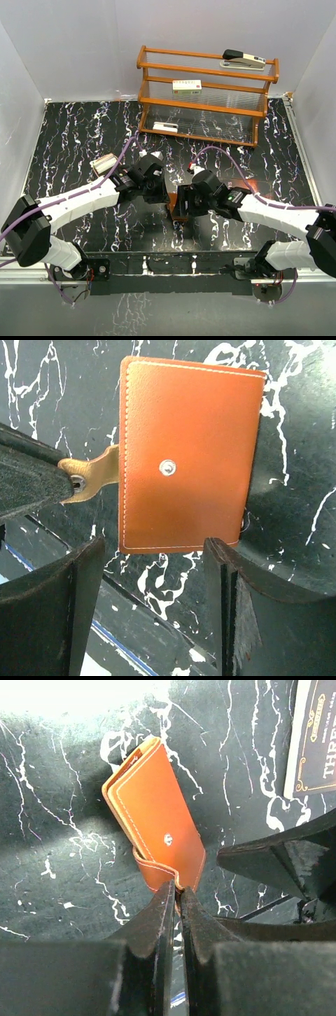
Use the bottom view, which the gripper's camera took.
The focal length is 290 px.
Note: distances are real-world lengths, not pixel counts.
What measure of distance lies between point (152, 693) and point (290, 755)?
0.14m

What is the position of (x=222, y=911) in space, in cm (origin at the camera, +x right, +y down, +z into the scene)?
(5.9, 6.9, 31.1)

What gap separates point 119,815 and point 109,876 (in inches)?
3.52

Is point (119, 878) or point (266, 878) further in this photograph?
point (119, 878)

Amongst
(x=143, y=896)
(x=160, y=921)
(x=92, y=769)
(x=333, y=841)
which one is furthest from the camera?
(x=143, y=896)

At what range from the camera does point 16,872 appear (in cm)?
20.3

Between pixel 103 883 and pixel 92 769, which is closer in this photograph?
pixel 92 769

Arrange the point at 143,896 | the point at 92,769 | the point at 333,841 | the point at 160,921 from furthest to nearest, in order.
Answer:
the point at 143,896, the point at 92,769, the point at 333,841, the point at 160,921

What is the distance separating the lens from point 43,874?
21.2 centimetres

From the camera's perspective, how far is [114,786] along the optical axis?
0.502ft

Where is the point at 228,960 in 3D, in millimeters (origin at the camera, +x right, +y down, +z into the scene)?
(7, 13, 32)

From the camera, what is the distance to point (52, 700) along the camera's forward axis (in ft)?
0.58

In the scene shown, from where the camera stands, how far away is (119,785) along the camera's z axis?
6.14 inches

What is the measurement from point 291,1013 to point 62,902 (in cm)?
22.0

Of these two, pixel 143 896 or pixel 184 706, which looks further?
pixel 143 896

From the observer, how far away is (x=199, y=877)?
0.23m

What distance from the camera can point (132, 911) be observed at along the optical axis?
258 millimetres

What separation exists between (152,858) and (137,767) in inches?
2.10

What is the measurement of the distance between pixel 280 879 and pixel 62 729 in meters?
0.17

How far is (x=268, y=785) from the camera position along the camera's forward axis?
0.897ft

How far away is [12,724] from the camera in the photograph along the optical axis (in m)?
0.17

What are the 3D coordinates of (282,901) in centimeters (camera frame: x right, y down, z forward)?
(14.4, 6.6, 35.4)

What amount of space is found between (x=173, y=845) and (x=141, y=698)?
10.1cm
